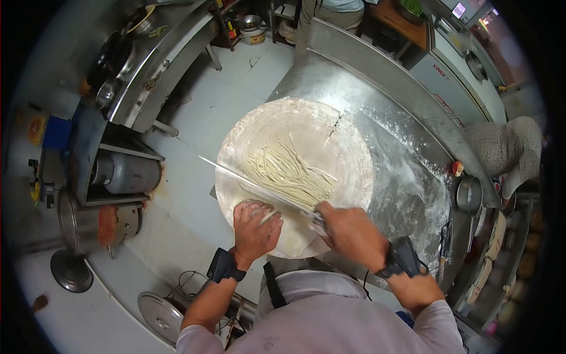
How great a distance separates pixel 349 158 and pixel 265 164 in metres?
0.196

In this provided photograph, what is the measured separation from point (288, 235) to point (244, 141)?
233 millimetres

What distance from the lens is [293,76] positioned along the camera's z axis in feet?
1.680

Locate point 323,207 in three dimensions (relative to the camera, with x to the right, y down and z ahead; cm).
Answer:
(7.1, 3.9, 27.0)

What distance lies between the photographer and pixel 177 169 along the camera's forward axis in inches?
52.33

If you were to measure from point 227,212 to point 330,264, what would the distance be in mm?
346

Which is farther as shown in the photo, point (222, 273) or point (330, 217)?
point (222, 273)

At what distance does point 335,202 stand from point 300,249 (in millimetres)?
134

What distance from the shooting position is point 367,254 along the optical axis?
238mm

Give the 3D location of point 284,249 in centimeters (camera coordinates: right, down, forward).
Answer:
(1.6, 15.2, 38.9)

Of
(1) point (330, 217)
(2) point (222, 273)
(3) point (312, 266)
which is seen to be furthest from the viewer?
(3) point (312, 266)

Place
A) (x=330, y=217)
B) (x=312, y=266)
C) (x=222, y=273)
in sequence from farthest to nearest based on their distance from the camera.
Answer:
(x=312, y=266)
(x=222, y=273)
(x=330, y=217)

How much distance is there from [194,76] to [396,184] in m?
1.727

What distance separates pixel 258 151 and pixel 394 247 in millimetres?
326

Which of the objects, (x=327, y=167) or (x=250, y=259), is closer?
(x=250, y=259)

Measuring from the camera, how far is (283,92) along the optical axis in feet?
1.673

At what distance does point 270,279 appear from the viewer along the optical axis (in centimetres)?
47.2

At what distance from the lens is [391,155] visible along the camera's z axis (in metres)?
0.498

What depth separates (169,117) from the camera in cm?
132.4

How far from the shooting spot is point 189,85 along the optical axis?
1335 mm

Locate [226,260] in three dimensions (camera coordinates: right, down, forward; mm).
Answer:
(-100, 155, 323)

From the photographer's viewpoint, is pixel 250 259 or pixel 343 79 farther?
pixel 343 79

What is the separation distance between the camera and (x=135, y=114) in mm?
730
